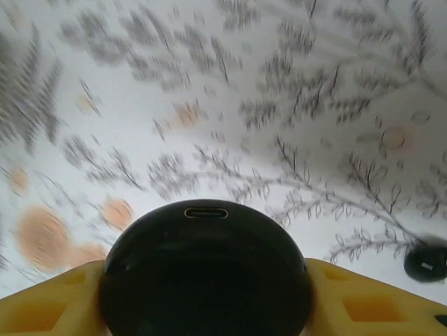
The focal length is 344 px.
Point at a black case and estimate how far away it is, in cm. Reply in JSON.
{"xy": [206, 276], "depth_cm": 7.4}
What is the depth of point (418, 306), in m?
0.065
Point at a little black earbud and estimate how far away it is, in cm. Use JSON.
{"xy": [430, 261], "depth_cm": 14.1}
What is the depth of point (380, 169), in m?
0.151
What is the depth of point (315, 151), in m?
0.159
